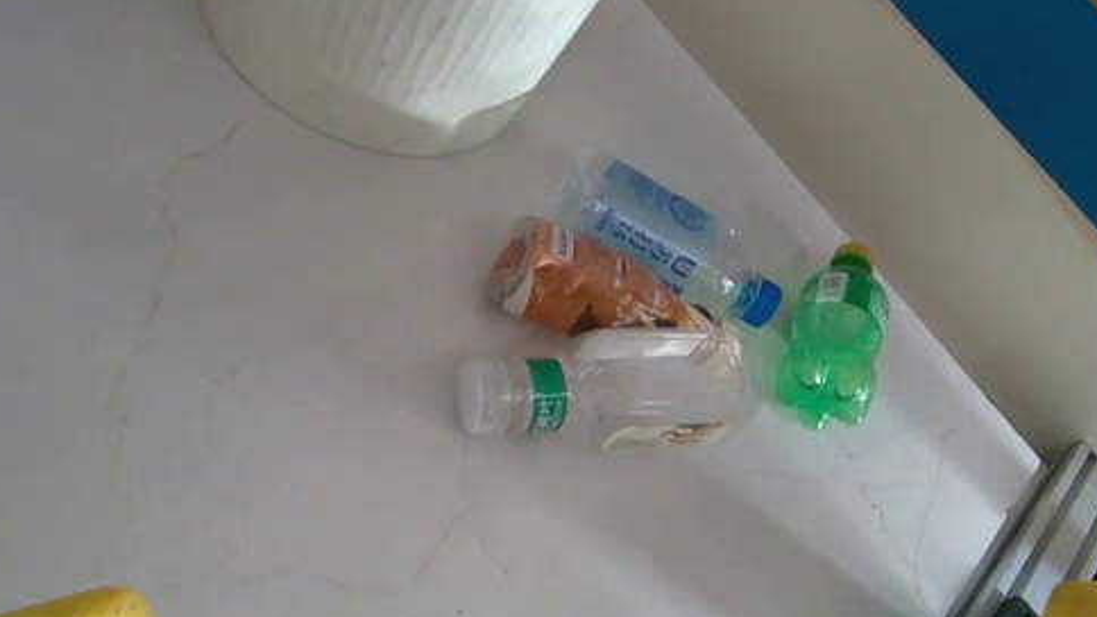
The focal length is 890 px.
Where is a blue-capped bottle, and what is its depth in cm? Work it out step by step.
Pixel: (617, 205)
Edges: (570, 179), (782, 305)
Apparent size = √((782 − 570)² + (305 − 179)²) = 247 px
Real size ≈ 16.4 cm
Distance from the camera = focal length × real size / apparent size = 890 × 16.4 / 247 = 59.1 cm
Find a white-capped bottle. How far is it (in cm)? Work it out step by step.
Pixel: (633, 386)
Edges: (458, 389), (749, 389)
Apparent size = 749 − 458 = 291 px
Real size ≈ 16.6 cm
Distance from the camera = focal length × real size / apparent size = 890 × 16.6 / 291 = 50.8 cm
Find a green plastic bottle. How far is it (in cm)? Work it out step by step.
Pixel: (839, 325)
Edges: (794, 324), (879, 347)
Apparent size = √((879 − 794)² + (347 − 324)²) = 88 px
Real size ≈ 5.7 cm
Distance from the camera = focal length × real size / apparent size = 890 × 5.7 / 88 = 57.6 cm
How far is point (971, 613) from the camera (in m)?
0.571
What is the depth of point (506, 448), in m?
0.475
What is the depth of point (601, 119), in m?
0.671
